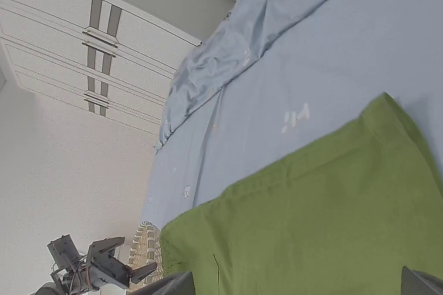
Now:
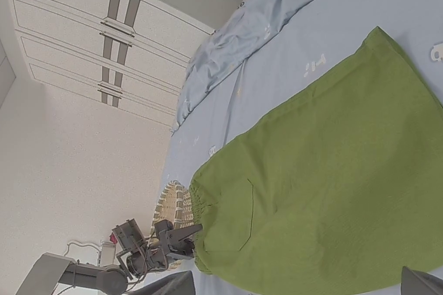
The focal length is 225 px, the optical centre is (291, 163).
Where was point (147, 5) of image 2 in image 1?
[129, 15]
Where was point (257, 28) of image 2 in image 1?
[236, 50]
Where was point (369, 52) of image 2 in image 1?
[368, 134]
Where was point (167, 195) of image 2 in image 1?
[141, 233]
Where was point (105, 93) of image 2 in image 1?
[92, 103]
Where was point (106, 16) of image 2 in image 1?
[88, 26]
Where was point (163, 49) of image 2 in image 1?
[148, 60]
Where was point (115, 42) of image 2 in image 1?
[99, 52]
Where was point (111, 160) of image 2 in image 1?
[99, 169]
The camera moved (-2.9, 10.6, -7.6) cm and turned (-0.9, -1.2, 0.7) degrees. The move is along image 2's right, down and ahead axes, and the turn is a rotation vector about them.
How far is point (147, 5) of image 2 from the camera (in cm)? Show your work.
Same point in image 1: (129, 15)
Lens distortion: too large to triangulate
Depth ≈ 96.0 cm
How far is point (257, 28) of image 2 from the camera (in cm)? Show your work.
Same point in image 1: (236, 50)
Lens distortion: too large to triangulate
Depth ≈ 57.7 cm
